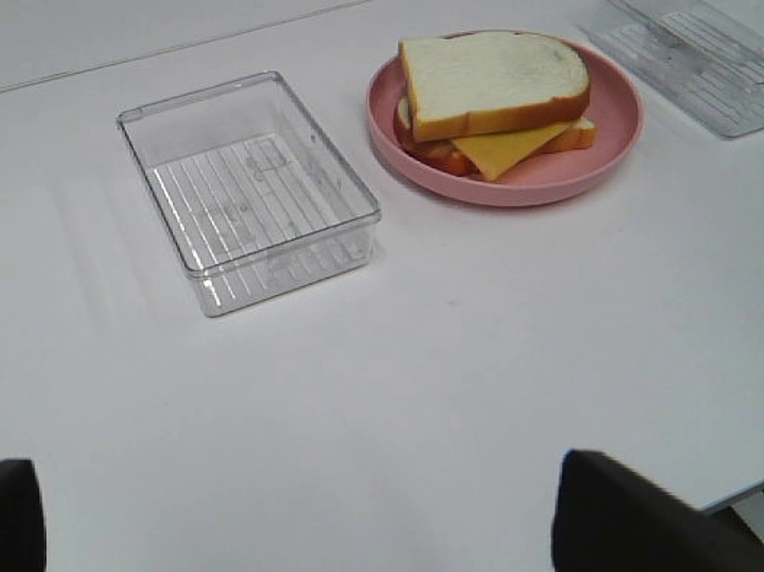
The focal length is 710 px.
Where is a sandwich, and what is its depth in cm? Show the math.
Pixel: (494, 100)
Endpoints: (398, 106), (587, 106)
Apparent size = 587 − 398 = 189 px
True size ≈ 14.1 cm
Distance from the camera = focal length × true size / apparent size = 710 × 14.1 / 189 = 53.0 cm
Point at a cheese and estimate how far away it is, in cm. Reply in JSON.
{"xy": [494, 153], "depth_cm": 53.0}
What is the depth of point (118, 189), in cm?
56.4
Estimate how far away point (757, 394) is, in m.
0.415
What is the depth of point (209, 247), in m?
0.517
